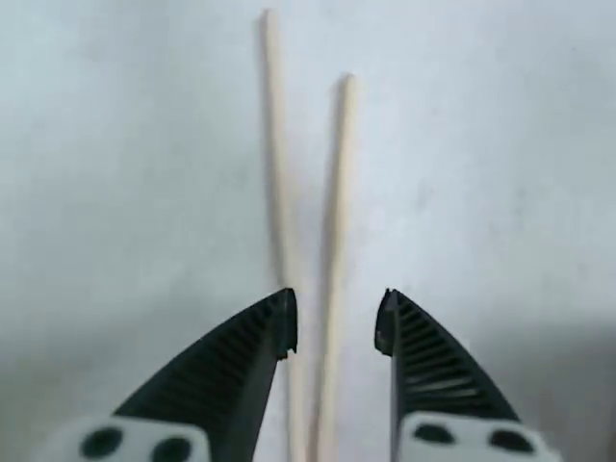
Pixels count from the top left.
Is the spot at pixel 177,368 nearer the camera than the spot at pixel 515,158, or is it the reverse? Answer: spot at pixel 177,368
Tell me the distance from the camera to the spot at pixel 78,19. Report lengths in cm. Answer: 18.4
Estimate the distance between the camera and the spot at pixel 452,271. Report lengths in cm. Answer: 18.4
So how far away from us is the spot at pixel 609,207 in this picture in cm? Answer: 18.7
Find the distance between the spot at pixel 578,378 and the camera. Report lengths in cm. Answer: 18.2
How far apart, point to point, are the spot at pixel 578,378 and the spot at pixel 556,143 in cm? Answer: 9.9
